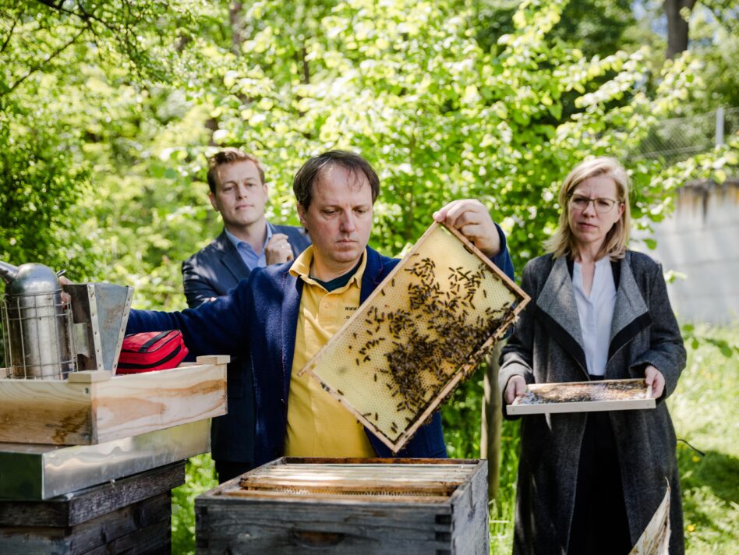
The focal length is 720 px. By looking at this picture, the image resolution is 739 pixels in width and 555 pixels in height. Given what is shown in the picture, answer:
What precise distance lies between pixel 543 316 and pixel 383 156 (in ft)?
6.36

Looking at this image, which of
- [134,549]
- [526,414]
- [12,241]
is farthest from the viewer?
[12,241]

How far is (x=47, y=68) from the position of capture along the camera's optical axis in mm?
5031

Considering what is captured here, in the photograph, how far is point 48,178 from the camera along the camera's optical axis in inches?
187

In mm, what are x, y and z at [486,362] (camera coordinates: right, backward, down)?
(815, -5027, 597)

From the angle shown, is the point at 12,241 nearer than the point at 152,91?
Yes

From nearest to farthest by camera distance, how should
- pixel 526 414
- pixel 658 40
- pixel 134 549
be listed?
pixel 134 549
pixel 526 414
pixel 658 40

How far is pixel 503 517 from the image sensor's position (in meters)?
4.84

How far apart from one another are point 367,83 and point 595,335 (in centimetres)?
266

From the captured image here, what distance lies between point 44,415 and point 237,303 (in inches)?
34.7

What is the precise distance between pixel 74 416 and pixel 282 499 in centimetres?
65

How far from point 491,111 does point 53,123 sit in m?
3.36

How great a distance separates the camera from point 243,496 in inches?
73.8

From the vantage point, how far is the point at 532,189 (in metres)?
5.19

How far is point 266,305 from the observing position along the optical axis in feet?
8.57

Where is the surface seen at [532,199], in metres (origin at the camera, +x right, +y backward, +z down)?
(1.16, -5.14, -0.56)

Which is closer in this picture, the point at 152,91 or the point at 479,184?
the point at 479,184

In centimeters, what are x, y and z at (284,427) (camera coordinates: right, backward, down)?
(-29, -248, 52)

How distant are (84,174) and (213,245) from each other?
5.38 ft

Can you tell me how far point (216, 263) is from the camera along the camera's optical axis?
386cm

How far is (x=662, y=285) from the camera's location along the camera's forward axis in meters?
3.41

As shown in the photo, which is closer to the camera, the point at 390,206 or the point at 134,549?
the point at 134,549

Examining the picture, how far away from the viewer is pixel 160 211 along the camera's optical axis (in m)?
5.72
